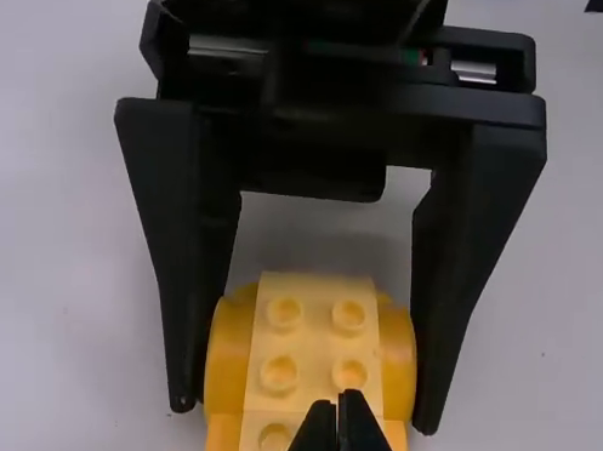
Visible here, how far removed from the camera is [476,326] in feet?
0.533

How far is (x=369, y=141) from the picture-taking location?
12.0cm

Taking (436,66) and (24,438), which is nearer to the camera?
(436,66)

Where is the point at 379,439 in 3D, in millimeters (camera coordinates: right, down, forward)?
(12, 33, 71)

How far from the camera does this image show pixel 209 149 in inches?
4.61

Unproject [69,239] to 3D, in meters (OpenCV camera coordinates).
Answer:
(-0.084, 0.005, 0.178)

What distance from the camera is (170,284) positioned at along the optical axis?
117 mm

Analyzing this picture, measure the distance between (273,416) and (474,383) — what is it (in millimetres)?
79

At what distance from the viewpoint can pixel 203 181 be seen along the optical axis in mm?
114

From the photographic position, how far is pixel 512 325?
0.163 m

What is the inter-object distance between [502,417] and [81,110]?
0.218m

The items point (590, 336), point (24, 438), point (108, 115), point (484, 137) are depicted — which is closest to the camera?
point (484, 137)

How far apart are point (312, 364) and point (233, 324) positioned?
0.025 m

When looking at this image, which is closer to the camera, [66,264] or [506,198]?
[506,198]

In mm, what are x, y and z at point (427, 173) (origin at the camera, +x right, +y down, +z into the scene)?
(58, -24, 215)

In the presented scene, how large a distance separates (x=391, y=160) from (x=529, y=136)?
0.132 feet

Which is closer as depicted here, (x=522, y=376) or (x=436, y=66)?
(x=436, y=66)

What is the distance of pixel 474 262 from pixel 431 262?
0.86 inches

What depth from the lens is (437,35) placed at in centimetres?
11.5

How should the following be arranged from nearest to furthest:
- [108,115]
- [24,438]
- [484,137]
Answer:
[484,137]
[24,438]
[108,115]

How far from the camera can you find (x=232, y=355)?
4.65 inches

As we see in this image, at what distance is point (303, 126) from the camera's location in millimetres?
116
